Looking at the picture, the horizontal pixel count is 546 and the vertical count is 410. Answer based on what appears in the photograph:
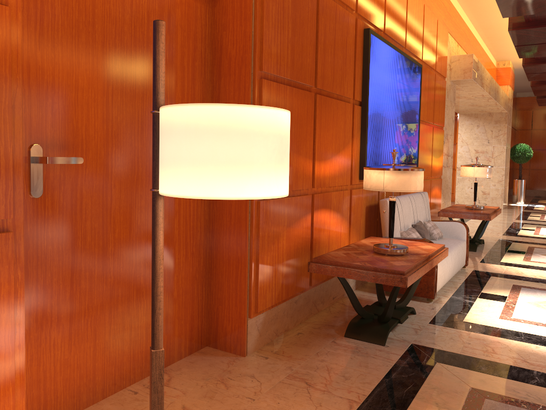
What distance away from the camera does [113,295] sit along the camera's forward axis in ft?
8.51

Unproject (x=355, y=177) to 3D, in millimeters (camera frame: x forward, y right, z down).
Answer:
(4544, 792, -82)

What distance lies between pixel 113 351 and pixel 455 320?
9.12ft

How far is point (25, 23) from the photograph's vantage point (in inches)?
82.6

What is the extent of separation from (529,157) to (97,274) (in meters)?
15.5

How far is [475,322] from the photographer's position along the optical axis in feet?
12.8

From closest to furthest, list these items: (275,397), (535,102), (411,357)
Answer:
1. (275,397)
2. (411,357)
3. (535,102)

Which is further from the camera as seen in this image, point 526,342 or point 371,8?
point 371,8

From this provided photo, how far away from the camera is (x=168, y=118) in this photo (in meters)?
1.00

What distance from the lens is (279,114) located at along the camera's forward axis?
1.01 metres

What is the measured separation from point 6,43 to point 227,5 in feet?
5.64

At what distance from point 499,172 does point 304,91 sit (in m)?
11.7

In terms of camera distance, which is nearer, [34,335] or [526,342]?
[34,335]

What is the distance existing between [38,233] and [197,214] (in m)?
1.13

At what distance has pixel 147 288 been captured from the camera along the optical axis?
2806 millimetres

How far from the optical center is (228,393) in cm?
266

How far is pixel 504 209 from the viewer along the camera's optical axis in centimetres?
1354

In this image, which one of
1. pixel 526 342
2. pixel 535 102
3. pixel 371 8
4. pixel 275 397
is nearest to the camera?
pixel 275 397

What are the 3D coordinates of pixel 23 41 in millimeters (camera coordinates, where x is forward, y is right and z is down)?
(2092, -1106, -640)

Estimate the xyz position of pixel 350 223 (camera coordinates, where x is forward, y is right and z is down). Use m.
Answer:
(4.51, 0.74, 0.36)

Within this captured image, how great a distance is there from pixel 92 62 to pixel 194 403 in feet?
6.14

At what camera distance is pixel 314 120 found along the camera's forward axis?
3.78m

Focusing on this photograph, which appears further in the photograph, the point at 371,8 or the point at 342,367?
the point at 371,8
